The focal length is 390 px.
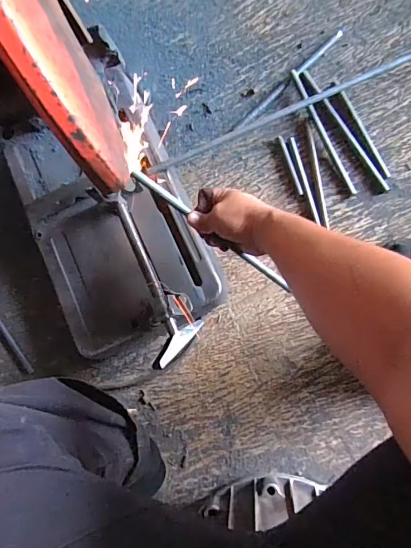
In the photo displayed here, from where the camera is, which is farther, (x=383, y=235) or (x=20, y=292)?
(x=20, y=292)

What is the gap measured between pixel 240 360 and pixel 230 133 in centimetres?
39.9

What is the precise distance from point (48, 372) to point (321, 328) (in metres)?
0.54

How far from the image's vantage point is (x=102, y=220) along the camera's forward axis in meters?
0.64

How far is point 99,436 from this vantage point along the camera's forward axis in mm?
500

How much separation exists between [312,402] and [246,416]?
109 mm

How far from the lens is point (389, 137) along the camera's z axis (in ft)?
2.18

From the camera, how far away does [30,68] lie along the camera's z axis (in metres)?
0.25

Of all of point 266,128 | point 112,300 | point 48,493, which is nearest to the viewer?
point 48,493

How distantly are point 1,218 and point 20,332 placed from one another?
8.65 inches

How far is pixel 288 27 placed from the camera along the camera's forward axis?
708 millimetres

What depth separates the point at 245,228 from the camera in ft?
1.45

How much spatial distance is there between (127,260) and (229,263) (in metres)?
0.17

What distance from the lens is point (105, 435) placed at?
511mm

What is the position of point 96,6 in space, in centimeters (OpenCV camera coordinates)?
(-21.3, -52.3, 76.8)

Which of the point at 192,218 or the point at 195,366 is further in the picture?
the point at 195,366

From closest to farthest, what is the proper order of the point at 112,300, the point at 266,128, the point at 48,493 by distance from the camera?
1. the point at 48,493
2. the point at 112,300
3. the point at 266,128

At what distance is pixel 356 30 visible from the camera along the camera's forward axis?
0.69 meters

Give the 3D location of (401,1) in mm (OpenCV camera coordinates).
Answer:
(343, -475, 686)

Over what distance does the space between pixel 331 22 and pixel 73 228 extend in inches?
22.93

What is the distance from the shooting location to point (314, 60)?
2.271ft

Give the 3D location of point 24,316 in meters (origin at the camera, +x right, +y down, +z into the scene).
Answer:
(-0.332, 0.077, 0.719)

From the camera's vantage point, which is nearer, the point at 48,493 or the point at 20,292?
the point at 48,493
